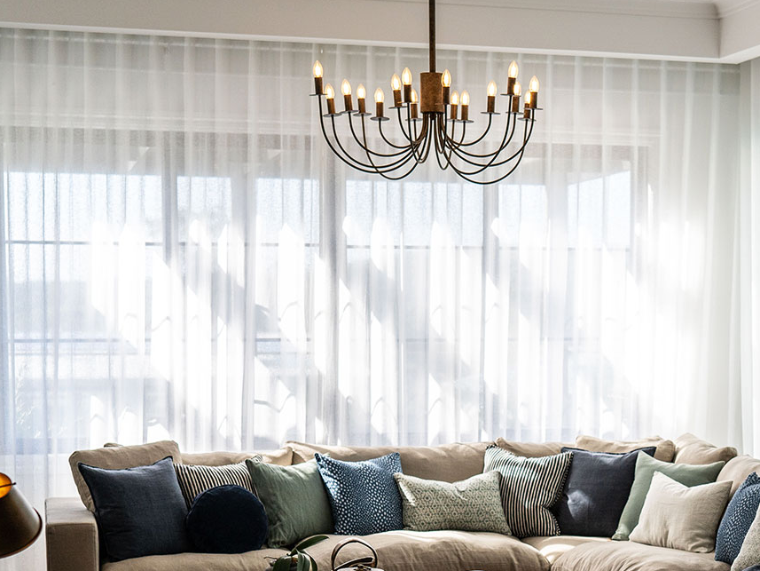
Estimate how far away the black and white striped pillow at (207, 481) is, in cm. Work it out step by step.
Endpoints: (180, 487), (248, 470)
Real size ≈ 31.4 cm
Apparent size = sqrt((248 - 180)^2 + (487 - 470)^2) = 70 px
Focal length ≈ 1160 px
Distance = focal length * real size / apparent size = 1160 * 31.4 / 70 = 520.3 cm
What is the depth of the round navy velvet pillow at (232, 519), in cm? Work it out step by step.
Endpoints: (186, 519), (267, 519)
Real size ≈ 34.9 cm
Apparent size = 267 - 186 = 81 px
Distance = focal length * real size / apparent size = 1160 * 34.9 / 81 = 499.8 cm
